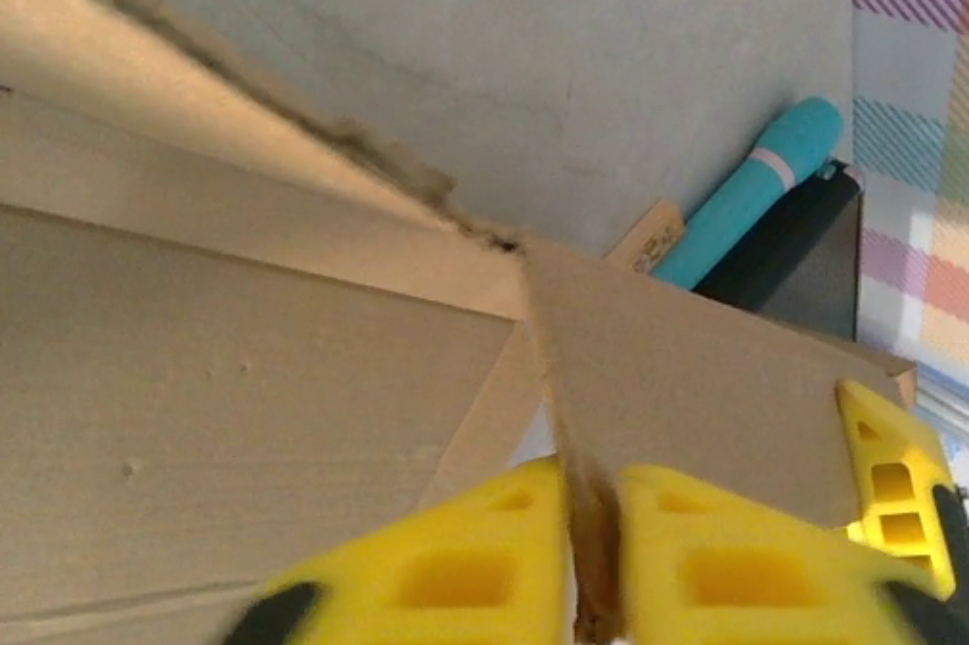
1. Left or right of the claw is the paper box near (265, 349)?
left
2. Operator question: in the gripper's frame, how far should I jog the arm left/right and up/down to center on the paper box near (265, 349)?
left by 0.135 metres and down by 0.111 metres
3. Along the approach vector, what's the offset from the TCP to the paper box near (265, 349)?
0.186 metres
